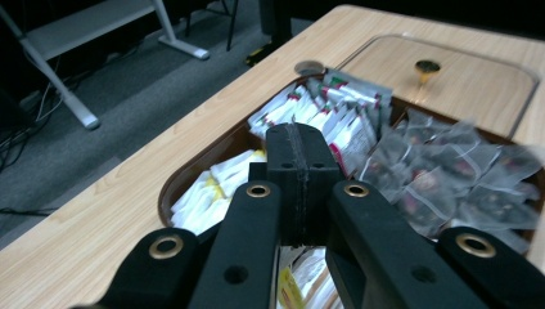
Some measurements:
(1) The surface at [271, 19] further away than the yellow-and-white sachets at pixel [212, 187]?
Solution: yep
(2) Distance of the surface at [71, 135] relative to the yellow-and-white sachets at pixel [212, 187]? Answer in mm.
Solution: 1589mm
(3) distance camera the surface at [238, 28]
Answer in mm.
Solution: 2098mm
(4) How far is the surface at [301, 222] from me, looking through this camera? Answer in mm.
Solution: 92mm
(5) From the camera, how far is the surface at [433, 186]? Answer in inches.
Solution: 8.6in
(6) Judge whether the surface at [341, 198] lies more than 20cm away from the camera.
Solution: nope
